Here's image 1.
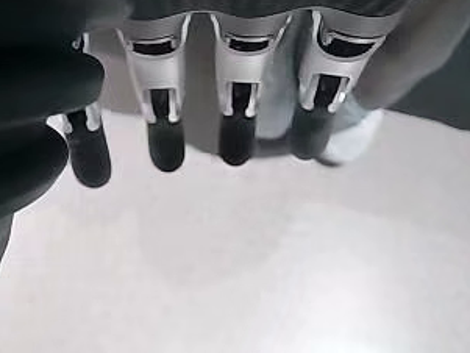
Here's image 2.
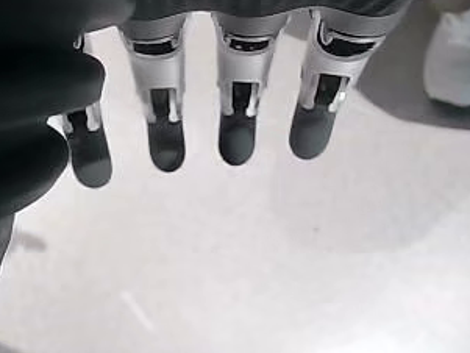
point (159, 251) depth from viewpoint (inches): 23.1
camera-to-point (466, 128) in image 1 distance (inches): 35.2
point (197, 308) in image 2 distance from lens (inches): 22.3
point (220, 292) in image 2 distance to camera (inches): 22.6
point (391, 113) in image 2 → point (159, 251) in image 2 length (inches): 14.0
